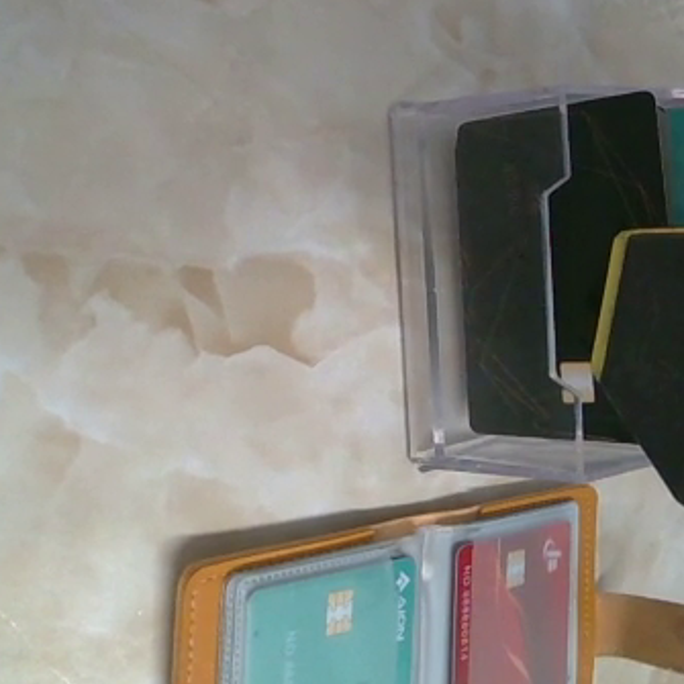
**Which way in the image should the red credit card located at (513, 644) be dragged so it ends up nearer the teal card located at (331, 638), right or left?
A) right
B) left**
B

**Suppose the robot wants the red credit card located at (513, 644) dead centre in its view. Should it rotate the camera left or right?
A) left
B) right**
B

**If the arm picks up the black card located at (507, 154) and sets it down on the teal card located at (331, 638), is its sideways motion in the image rightward?
A) no
B) yes**
A

